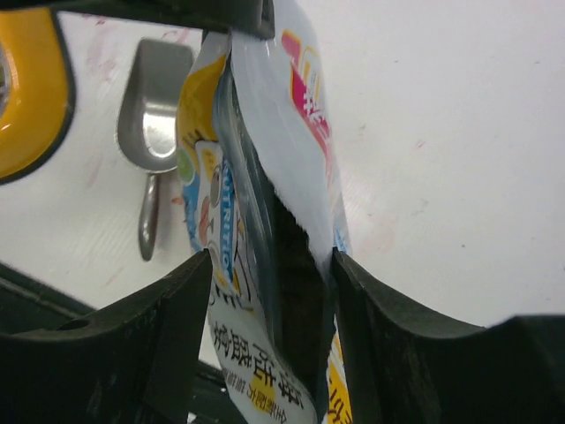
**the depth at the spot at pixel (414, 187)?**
Estimated at 46.5 cm.

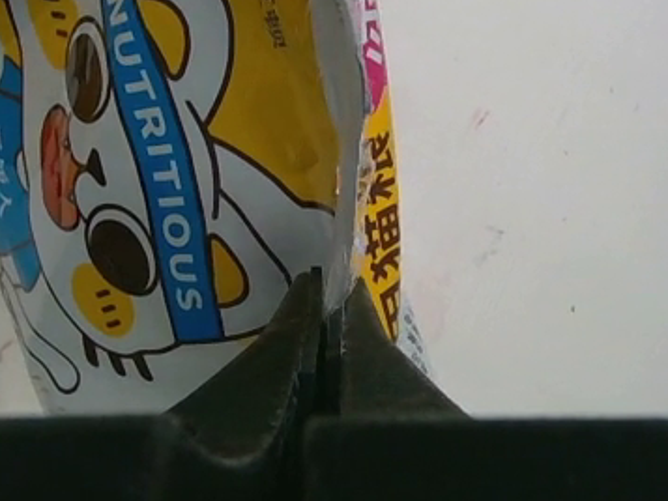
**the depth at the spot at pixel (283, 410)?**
Estimated at 8.4 cm.

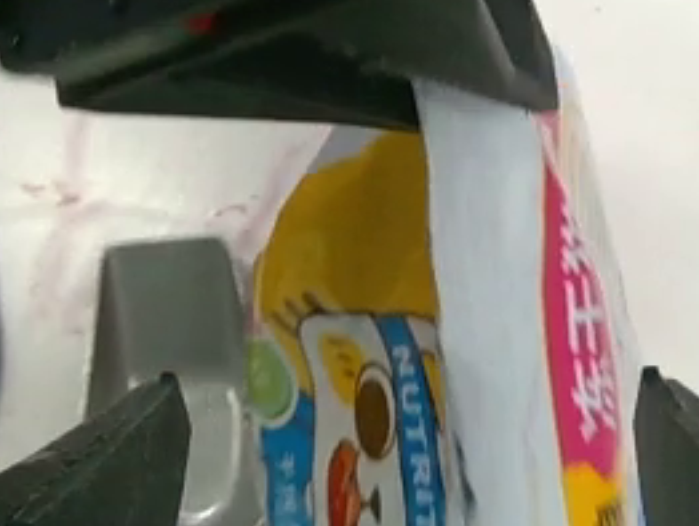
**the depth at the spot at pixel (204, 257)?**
Estimated at 46.0 cm.

